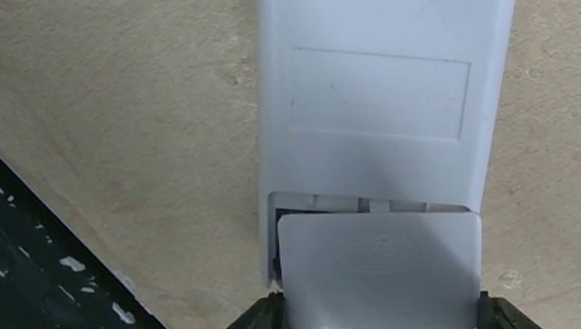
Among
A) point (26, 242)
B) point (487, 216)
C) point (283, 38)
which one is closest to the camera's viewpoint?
point (283, 38)

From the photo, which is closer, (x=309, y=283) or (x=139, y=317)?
(x=309, y=283)

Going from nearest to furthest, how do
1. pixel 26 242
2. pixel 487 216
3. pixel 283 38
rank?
1. pixel 283 38
2. pixel 487 216
3. pixel 26 242

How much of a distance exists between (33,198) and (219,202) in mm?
51

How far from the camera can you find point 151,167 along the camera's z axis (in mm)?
163

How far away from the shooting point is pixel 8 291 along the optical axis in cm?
18.3

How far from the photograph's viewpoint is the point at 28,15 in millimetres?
152

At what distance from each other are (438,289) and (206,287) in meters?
0.072

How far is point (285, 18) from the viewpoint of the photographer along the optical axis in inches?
4.94

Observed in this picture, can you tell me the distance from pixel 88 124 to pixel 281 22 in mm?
63

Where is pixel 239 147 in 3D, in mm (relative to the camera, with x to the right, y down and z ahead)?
(-13, -4, 157)

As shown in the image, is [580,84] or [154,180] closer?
[580,84]

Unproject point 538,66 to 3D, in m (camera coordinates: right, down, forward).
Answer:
(0.060, -0.024, 0.136)

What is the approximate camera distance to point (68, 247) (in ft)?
0.579

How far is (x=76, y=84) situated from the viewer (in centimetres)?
15.7

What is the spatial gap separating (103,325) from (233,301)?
4.0cm

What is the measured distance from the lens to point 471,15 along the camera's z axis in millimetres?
120

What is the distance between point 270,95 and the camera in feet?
0.435

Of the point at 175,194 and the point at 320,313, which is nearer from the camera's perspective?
the point at 320,313

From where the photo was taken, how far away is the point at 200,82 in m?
0.151

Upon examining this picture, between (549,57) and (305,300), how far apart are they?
3.27 inches

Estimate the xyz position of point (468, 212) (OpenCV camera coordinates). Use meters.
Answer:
(0.043, 0.011, 0.135)

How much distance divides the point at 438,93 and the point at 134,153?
8.2 centimetres
